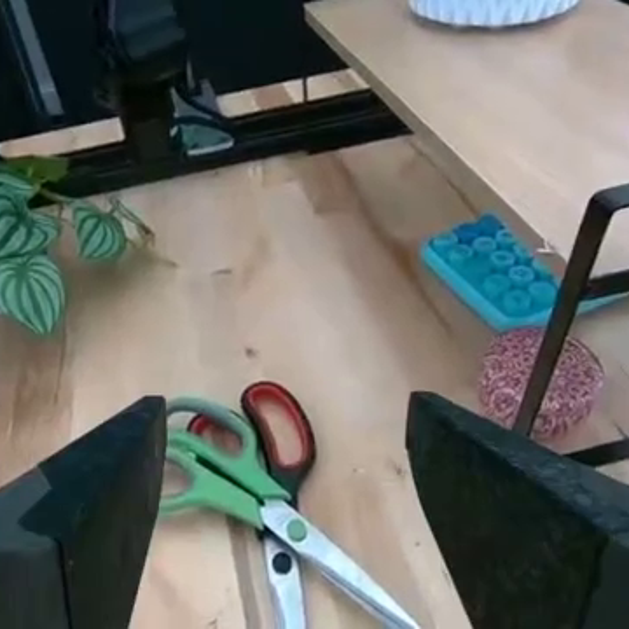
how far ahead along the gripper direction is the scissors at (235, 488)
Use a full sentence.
In the pointing direction, the distance still to close between the jaws and the scissors at (235, 488) is 6.4 inches.
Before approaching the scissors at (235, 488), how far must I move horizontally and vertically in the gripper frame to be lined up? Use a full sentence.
The sideways and vertical offset from the gripper's axis to the scissors at (235, 488) is 0.4 inches left and 5.5 inches down.
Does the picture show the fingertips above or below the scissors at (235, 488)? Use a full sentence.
In the picture, the fingertips are above the scissors at (235, 488).
